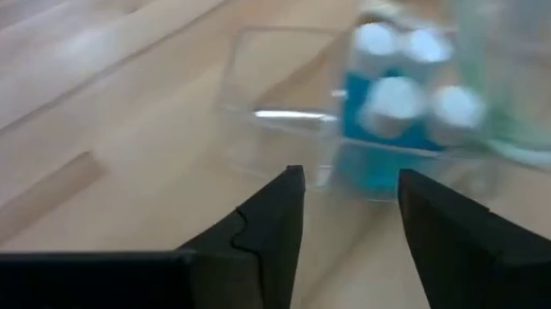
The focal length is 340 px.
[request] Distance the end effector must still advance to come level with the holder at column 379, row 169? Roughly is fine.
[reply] 7 centimeters
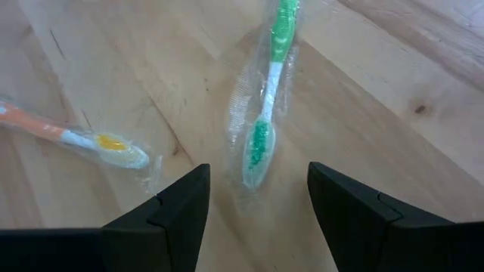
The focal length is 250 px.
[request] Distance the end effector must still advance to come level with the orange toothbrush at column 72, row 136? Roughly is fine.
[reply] 4 centimeters
